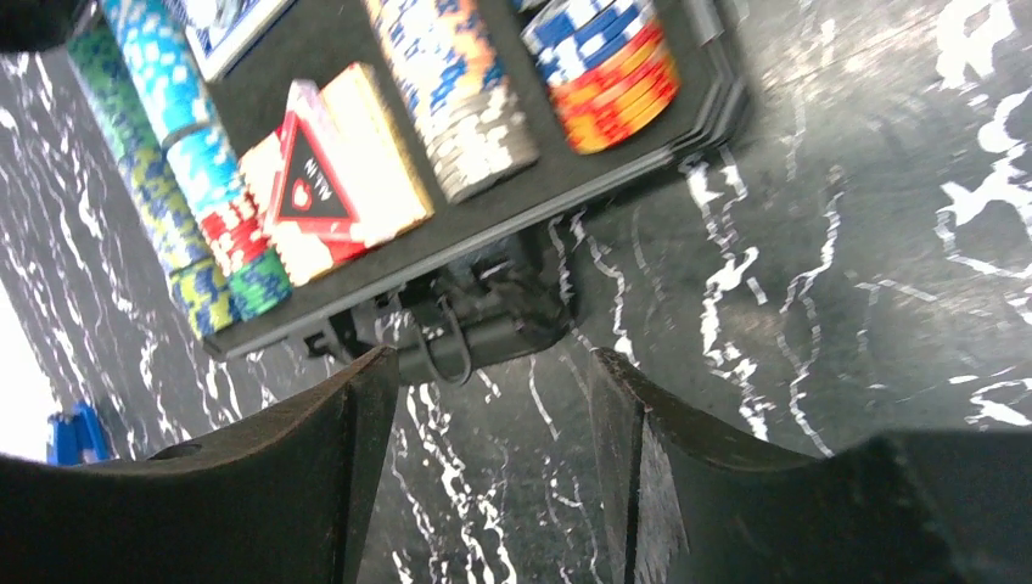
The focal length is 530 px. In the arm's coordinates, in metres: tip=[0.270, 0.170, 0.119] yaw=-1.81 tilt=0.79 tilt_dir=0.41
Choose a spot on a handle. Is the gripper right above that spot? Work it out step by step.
Handle: at (487, 330)
Where the gripper would land: (619, 280)
Error right in the picture ≈ -0.055 m
Error up in the picture ≈ -0.026 m
Picture right, in the arm's axes = (cos(yaw), sin(yaw)) = (cos(-1.81), sin(-1.81)) = (-0.237, -0.972)
Picture up, in the arm's axes = (-sin(yaw), cos(yaw)) = (0.972, -0.237)
Move = error right * picture right + error up * picture up = -0.055 * (-0.237, -0.972) + (-0.026) * (0.972, -0.237) = (-0.012, 0.060) m
New position = tip + move = (0.270, 0.170) + (-0.012, 0.060) = (0.258, 0.230) m
Length of the move = sqrt((-0.012)^2 + 0.060^2) = 0.061 m
Lined up (within 0.02 m)? 0.061 >= 0.02, so no
